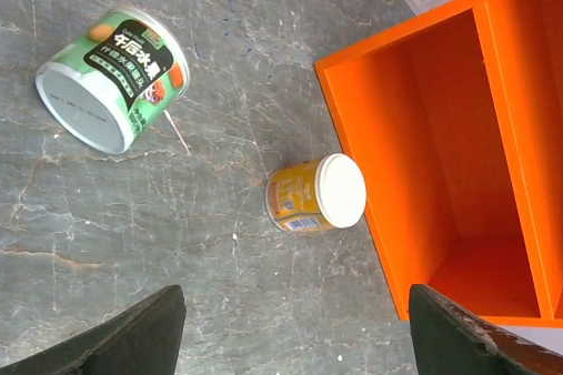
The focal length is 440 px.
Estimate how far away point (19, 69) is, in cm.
26.8
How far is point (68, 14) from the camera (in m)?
0.292
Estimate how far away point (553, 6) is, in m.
0.523
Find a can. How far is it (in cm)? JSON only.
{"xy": [108, 84], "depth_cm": 24.3}
